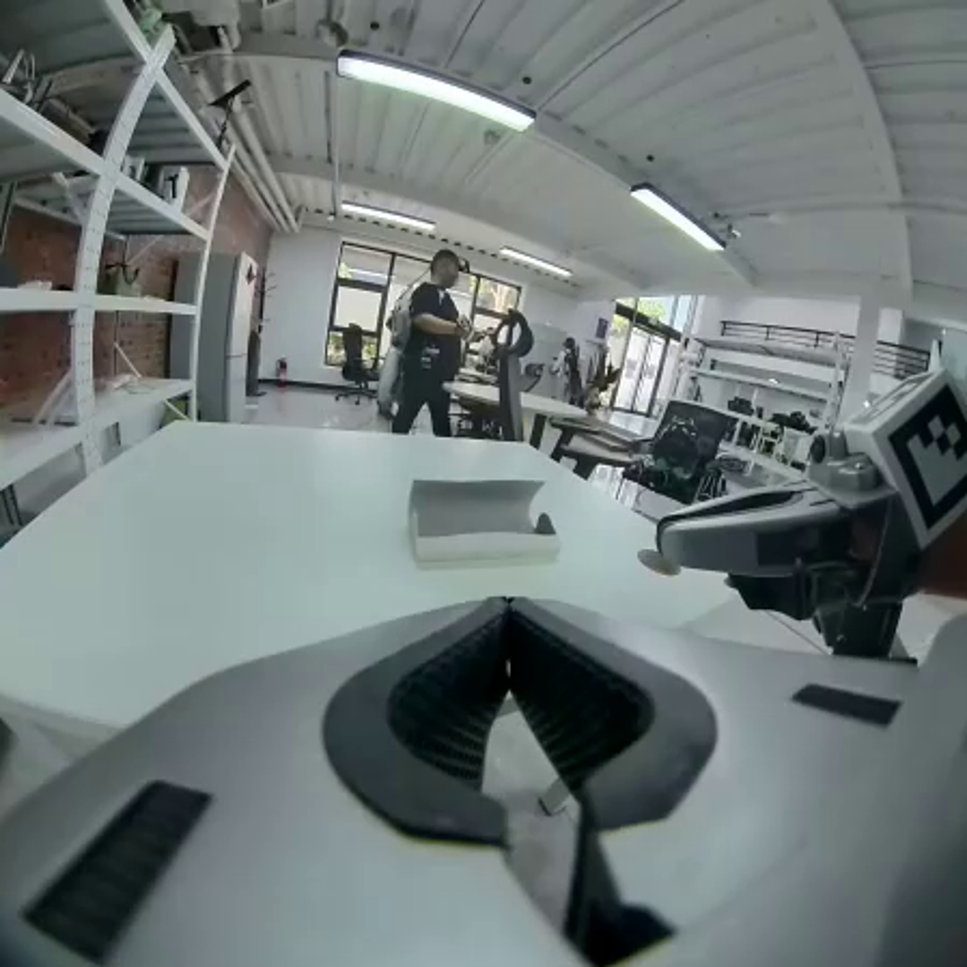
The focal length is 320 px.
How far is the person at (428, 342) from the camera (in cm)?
220.9
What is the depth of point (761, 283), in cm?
328.8
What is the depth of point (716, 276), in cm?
369.0
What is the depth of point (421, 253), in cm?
488.6
